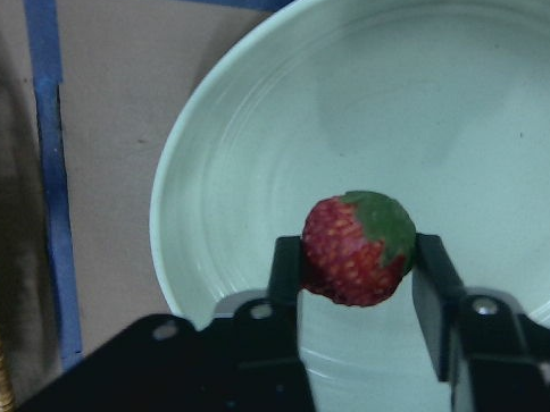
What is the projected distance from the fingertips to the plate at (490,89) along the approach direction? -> ~3.3 centimeters
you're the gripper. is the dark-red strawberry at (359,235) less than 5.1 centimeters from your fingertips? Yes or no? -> yes
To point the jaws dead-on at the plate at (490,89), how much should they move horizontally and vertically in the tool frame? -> right: 4.5 centimeters and up: 5.0 centimeters
